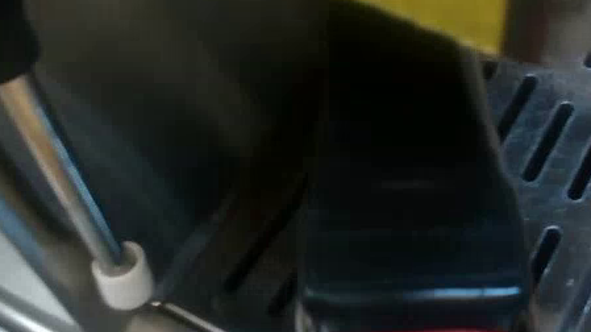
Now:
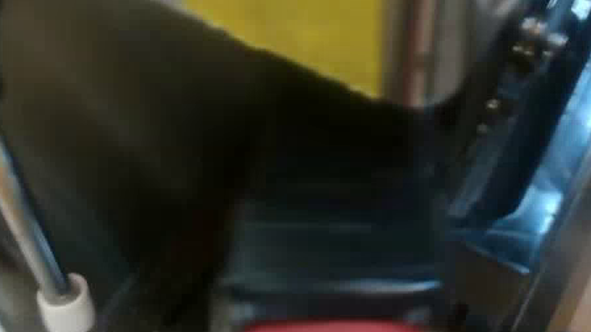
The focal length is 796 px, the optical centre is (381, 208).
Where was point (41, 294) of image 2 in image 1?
[96, 265]
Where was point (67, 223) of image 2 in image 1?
[120, 188]
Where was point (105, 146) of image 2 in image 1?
[156, 104]
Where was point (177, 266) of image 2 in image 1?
[236, 227]
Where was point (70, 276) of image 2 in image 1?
[125, 244]
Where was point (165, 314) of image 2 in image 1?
[226, 278]
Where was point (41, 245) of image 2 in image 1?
[93, 215]
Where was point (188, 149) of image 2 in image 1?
[243, 102]
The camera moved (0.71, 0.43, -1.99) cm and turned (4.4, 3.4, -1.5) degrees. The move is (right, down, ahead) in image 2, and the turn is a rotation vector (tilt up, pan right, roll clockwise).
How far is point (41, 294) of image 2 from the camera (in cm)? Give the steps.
In image 1: (96, 265)
Lens distortion: small
With the camera's turn undone = (96, 265) rotated by (-4.4, -3.4, 1.5) degrees = (37, 321)
Shift in y = 321 - 294 = 27 px
Pixels from centre = 321 - 208 = 113 px
Depth = (focal length * move down - pixels from centre * move ahead) / shift = (796 * 0.43 - 113 * (-1.99)) / 27 = (342.28 - (-224.87)) / 27 = 567.15 / 27 = 21.0 cm
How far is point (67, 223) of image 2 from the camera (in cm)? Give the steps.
In image 1: (120, 188)
Lens distortion: small
With the camera's turn undone = (120, 188) rotated by (-4.4, -3.4, 1.5) degrees = (66, 242)
Shift in y = 242 - 223 = 19 px
Pixels from centre = 242 - 208 = 34 px
Depth = (focal length * move down - pixels from centre * move ahead) / shift = (796 * 0.43 - 34 * (-1.99)) / 19 = (342.28 - (-67.66)) / 19 = 409.94 / 19 = 21.6 cm
